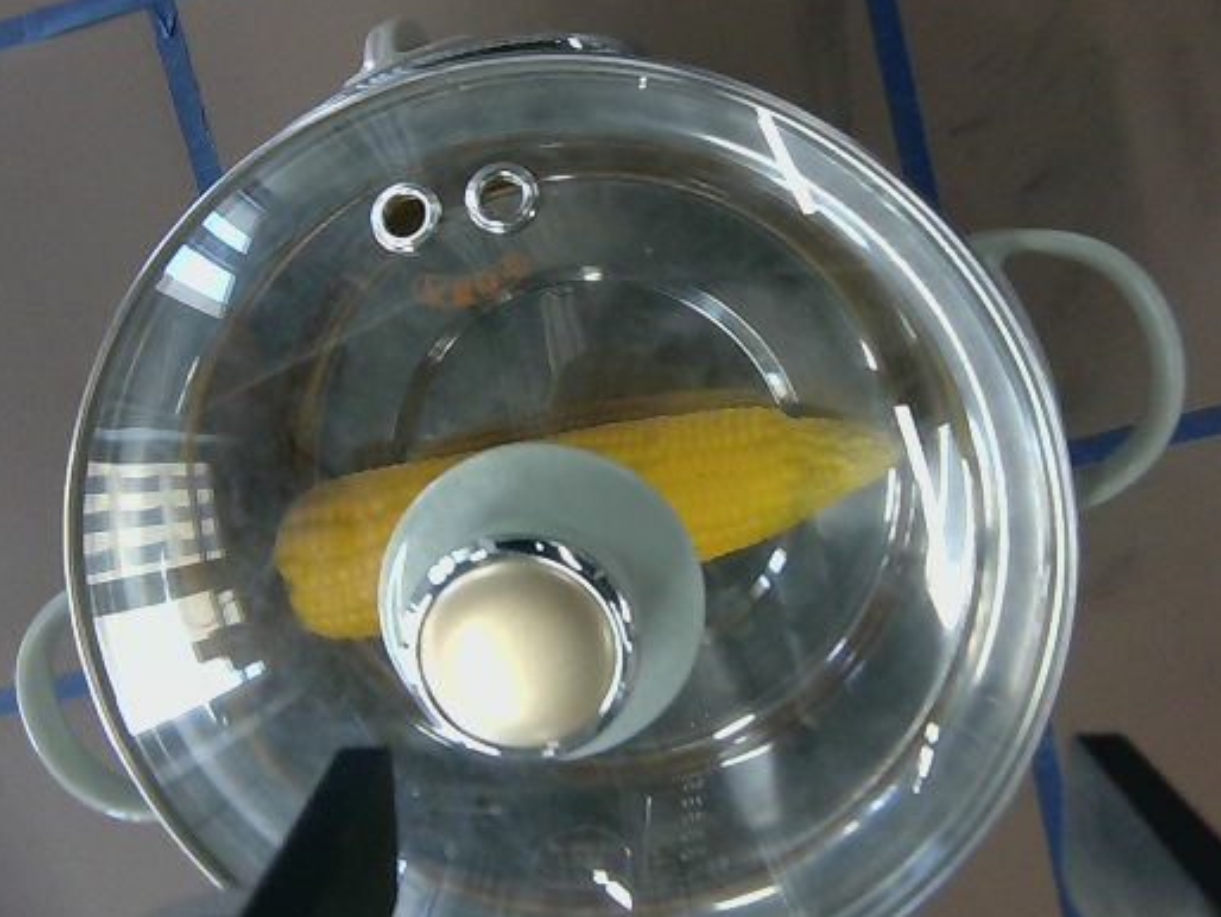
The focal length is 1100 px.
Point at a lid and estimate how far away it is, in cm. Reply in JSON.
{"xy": [806, 367], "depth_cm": 32.4}
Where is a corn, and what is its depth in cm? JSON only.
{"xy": [742, 473], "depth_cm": 30.4}
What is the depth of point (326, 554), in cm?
30.7
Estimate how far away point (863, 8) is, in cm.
36.8
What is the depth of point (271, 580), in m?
0.31
